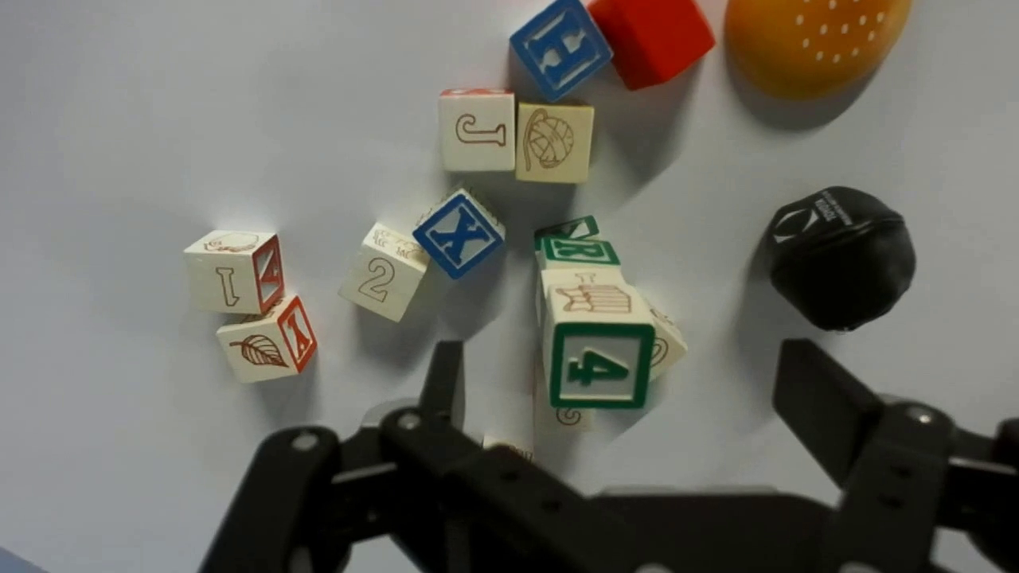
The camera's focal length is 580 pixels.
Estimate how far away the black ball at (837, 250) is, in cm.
25.0
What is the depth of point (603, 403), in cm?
18.7
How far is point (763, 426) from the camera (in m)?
0.329
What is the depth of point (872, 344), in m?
0.307
